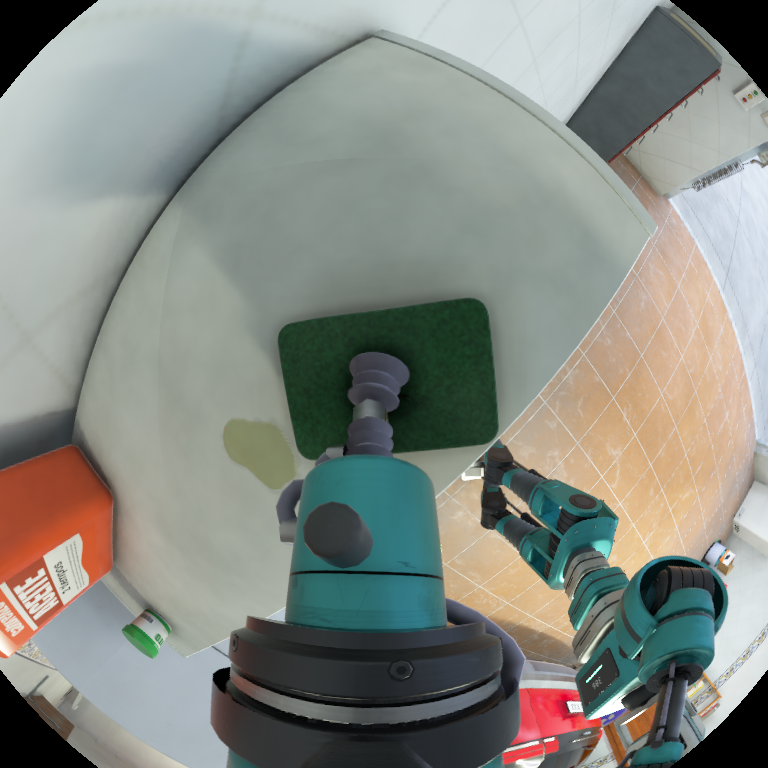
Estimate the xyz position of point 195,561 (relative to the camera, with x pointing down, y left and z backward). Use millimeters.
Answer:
(158, 168, -184)

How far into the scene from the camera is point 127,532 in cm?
19.0

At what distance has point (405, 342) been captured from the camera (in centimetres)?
11.8

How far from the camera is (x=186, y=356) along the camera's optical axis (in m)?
0.16

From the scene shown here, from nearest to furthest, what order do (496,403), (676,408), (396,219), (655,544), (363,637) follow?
(363,637) < (496,403) < (396,219) < (676,408) < (655,544)

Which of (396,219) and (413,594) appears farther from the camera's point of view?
(396,219)

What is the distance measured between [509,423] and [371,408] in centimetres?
9.2

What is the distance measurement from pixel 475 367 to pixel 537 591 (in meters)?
2.29

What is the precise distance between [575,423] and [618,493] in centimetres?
71.1

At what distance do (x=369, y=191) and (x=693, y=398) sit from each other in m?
2.55

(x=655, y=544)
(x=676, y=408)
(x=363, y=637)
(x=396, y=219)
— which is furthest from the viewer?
(x=655, y=544)

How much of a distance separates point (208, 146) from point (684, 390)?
252.7 cm

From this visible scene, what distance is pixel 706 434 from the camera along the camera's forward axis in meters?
1.26

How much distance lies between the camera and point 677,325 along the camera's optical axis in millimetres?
1195

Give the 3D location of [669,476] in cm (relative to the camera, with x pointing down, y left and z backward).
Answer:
(69.5, -214.5, -132.1)

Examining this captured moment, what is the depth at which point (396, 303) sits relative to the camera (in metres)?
0.15

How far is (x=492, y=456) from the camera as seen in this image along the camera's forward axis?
0.93 m

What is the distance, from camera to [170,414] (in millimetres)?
166

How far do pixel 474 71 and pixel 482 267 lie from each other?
0.18 meters

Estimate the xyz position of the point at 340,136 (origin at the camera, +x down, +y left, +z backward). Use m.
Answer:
(-0.159, 0.028, -0.136)

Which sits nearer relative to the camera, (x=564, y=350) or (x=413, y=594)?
(x=413, y=594)

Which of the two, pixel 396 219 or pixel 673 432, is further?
pixel 673 432

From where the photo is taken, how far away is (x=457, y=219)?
0.14m
